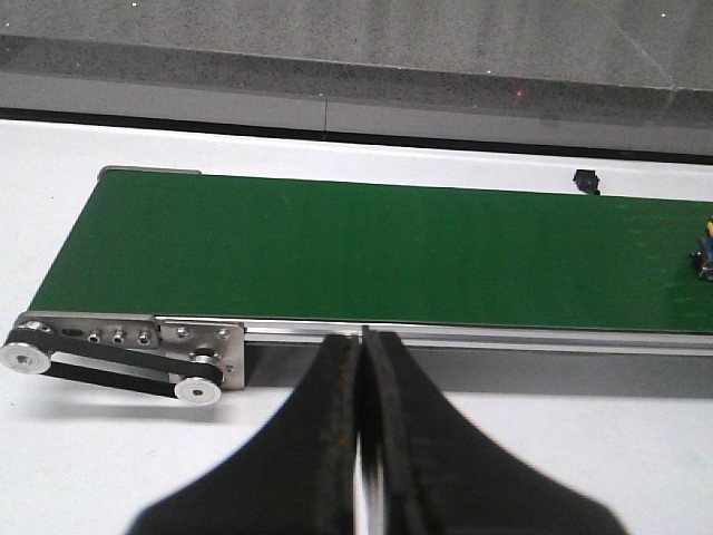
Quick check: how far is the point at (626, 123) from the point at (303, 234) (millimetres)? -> It comes to 432 mm.
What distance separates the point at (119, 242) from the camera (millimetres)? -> Its depth is about 379 mm.
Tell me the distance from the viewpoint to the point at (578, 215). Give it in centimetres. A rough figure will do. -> It's 45 cm away.
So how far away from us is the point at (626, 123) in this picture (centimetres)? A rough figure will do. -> Looks like 63 cm.
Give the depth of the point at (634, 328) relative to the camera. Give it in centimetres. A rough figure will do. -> Estimated at 36 cm.
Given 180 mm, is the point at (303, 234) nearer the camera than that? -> nope
